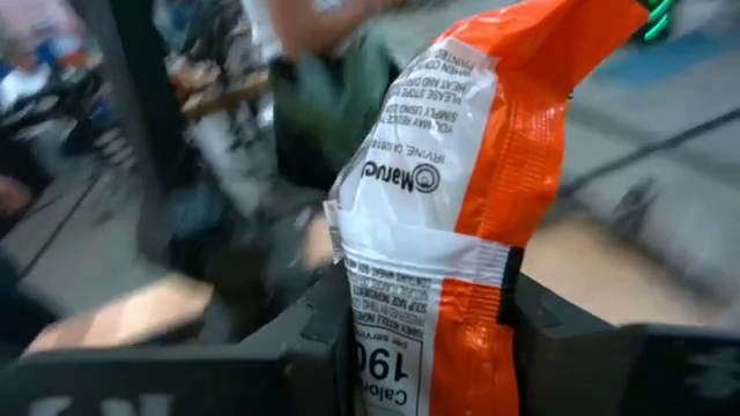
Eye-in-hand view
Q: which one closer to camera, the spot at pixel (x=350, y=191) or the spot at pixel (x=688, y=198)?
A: spot at pixel (x=350, y=191)
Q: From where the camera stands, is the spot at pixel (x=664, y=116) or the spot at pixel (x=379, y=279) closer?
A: spot at pixel (x=379, y=279)
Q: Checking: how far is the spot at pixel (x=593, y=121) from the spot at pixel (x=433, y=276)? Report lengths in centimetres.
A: 218.6
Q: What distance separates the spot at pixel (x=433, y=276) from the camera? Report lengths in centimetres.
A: 7.5
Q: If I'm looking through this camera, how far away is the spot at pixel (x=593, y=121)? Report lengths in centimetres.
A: 189.3
